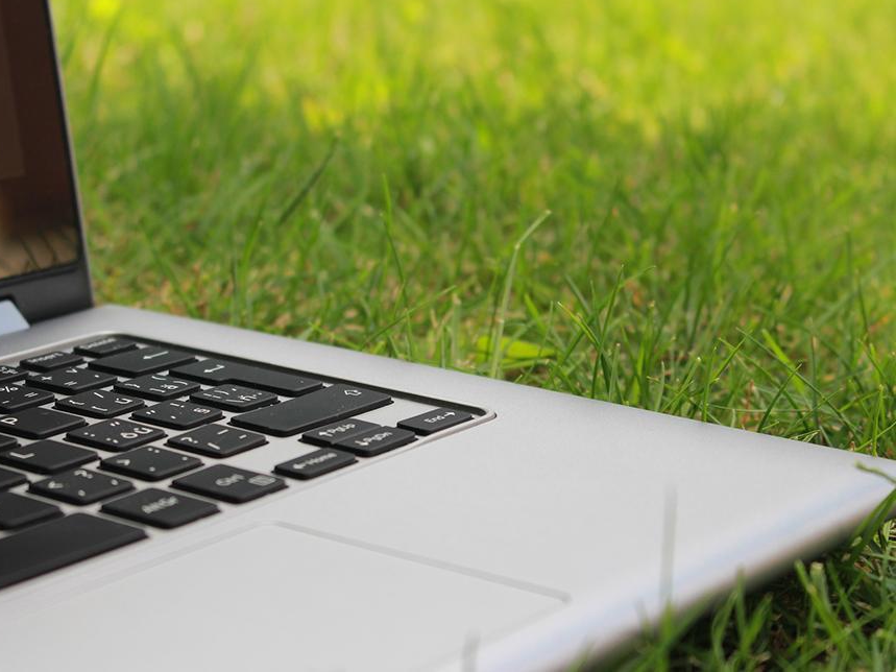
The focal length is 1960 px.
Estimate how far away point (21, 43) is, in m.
0.43
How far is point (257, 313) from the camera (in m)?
0.54
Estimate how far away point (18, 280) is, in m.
0.43
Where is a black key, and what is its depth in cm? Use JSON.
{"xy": [311, 410], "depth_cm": 35.6}
